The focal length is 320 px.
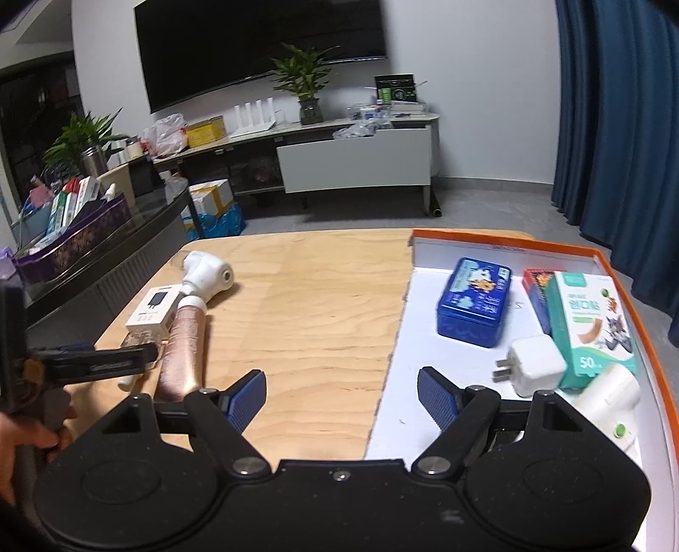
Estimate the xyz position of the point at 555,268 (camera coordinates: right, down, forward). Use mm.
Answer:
(235, -34, 290)

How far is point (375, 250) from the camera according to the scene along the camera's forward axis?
402 mm

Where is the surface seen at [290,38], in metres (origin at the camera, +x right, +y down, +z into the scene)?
(-0.249, -1.270, 1.137)

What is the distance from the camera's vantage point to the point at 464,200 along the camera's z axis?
1.471 meters

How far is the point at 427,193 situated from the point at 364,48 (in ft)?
2.578

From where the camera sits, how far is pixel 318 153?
1.142 metres

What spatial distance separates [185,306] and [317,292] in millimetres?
144

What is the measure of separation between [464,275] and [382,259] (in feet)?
0.409

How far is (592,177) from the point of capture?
37.76 inches

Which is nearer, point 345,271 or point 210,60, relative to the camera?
point 345,271

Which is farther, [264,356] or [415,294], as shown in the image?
[415,294]

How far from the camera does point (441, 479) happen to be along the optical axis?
0.173ft

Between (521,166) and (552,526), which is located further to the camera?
(521,166)

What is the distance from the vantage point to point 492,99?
1236mm

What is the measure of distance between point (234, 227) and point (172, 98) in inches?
37.94

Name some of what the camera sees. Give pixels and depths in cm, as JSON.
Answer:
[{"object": "blue tin", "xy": [473, 302], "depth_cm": 25.0}, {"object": "white plug adapter", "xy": [536, 365], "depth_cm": 19.4}, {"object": "orange-rimmed tray", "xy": [501, 243], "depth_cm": 30.5}, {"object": "green-and-white plaster box", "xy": [590, 323], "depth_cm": 19.7}, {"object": "red box", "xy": [536, 293], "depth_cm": 27.1}, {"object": "wooden table", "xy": [314, 306], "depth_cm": 33.1}]

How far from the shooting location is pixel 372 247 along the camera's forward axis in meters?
0.411

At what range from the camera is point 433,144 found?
3.707 feet
